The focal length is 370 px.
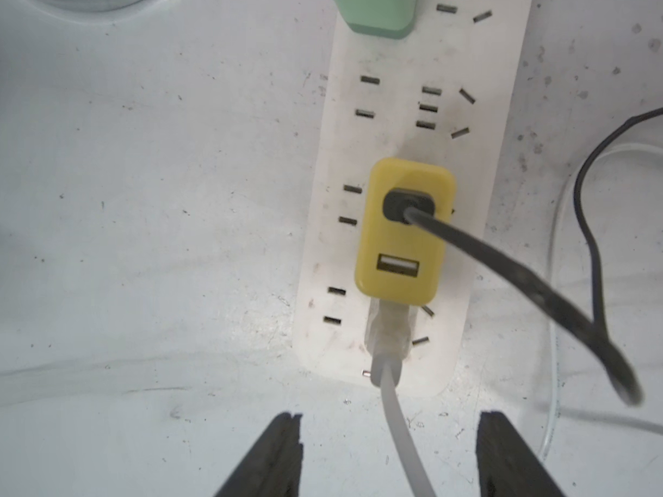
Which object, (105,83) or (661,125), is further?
(105,83)

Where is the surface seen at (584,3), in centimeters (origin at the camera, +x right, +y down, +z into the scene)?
(11.4, -10.3, 14.1)

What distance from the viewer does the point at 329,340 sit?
16.9 cm

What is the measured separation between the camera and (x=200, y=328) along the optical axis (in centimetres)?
21.9

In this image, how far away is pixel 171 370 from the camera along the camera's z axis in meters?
0.23

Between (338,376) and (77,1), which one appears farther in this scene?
(77,1)

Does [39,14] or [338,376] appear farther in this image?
[39,14]

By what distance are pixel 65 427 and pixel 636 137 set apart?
344mm

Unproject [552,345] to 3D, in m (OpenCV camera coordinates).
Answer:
(0.111, 0.045, 0.169)

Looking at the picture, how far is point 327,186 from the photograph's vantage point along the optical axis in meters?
0.16

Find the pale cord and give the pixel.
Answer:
(404, 438)

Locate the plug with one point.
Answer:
(388, 335)

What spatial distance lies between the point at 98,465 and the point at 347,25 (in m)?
0.27

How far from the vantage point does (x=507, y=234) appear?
0.549 feet

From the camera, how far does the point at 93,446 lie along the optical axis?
250mm

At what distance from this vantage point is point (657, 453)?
16.5 cm

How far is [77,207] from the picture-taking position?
0.742 feet

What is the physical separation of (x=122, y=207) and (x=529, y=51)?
0.726 feet

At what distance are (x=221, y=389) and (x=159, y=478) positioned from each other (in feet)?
0.22
